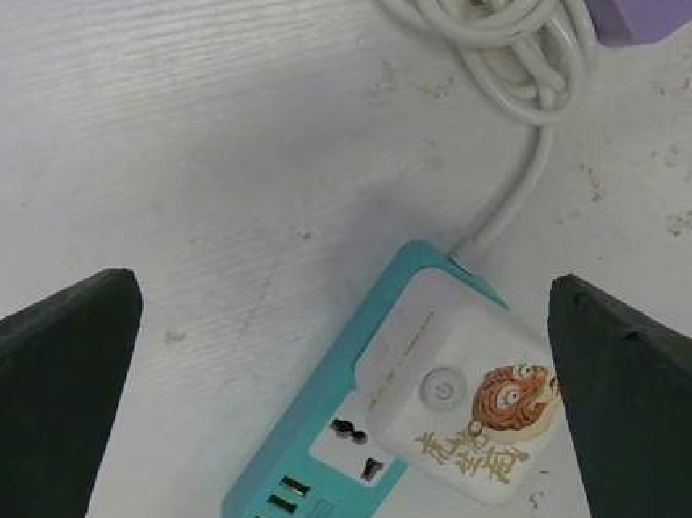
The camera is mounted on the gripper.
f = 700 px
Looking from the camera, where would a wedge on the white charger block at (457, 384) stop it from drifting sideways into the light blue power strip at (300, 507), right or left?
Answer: left
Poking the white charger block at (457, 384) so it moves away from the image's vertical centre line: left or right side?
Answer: left
